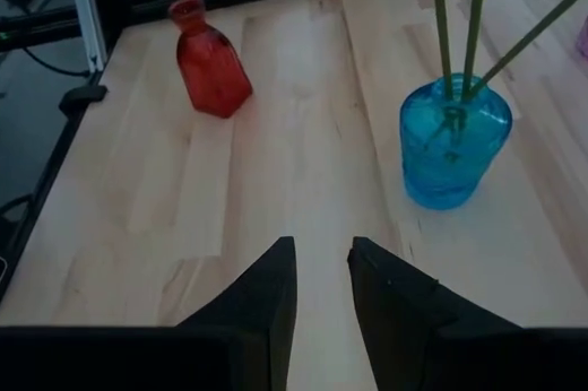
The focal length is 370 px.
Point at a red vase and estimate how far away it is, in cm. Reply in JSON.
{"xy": [216, 80], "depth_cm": 36.8}
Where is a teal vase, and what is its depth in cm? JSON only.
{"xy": [455, 131], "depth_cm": 22.8}
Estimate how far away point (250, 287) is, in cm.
7.2
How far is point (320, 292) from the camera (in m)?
0.261
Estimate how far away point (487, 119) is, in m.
0.226
